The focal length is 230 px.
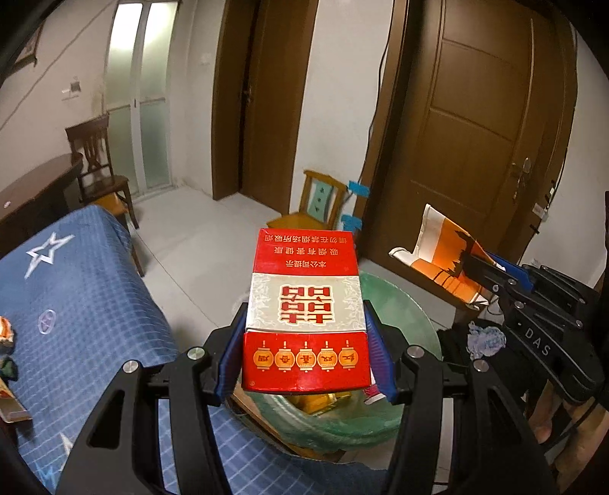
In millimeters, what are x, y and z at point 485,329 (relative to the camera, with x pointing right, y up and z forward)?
(911, -392, 904)

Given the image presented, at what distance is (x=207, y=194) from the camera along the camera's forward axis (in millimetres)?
2113

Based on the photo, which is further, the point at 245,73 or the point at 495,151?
the point at 245,73

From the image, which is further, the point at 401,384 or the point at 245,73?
the point at 245,73

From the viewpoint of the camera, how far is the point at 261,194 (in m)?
2.090

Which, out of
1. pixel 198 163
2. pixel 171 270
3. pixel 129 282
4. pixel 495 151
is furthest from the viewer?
pixel 198 163

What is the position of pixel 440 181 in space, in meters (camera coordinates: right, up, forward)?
(0.730, 0.396, 1.099)

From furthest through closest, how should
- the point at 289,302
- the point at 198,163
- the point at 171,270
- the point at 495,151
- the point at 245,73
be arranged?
the point at 198,163
the point at 245,73
the point at 171,270
the point at 495,151
the point at 289,302

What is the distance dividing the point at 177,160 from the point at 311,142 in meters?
1.678

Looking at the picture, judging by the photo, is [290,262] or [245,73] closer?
[290,262]

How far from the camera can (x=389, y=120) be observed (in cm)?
95.1

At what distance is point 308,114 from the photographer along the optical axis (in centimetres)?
114.7

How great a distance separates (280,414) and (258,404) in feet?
0.104

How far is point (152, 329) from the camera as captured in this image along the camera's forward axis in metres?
0.204

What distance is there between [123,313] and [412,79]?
57.49 inches

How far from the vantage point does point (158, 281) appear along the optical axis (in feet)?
3.860

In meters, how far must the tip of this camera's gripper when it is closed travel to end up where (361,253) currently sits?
1.489

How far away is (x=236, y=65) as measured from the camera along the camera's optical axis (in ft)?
4.692

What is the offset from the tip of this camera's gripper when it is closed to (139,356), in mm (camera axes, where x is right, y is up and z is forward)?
(-169, -68, 43)

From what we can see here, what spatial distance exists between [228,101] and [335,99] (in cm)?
110.9

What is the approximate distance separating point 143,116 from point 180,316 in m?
1.941

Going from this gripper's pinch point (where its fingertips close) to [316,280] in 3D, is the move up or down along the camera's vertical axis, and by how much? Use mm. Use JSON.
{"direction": "up", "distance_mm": 22}

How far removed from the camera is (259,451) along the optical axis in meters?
0.135

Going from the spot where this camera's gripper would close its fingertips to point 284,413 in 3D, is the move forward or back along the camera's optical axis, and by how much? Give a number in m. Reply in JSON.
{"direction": "forward", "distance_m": 0.064}

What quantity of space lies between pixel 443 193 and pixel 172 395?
137.7 cm

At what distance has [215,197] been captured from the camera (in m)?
2.053

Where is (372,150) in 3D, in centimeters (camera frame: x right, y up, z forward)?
(31.3, 50.2, 104.4)
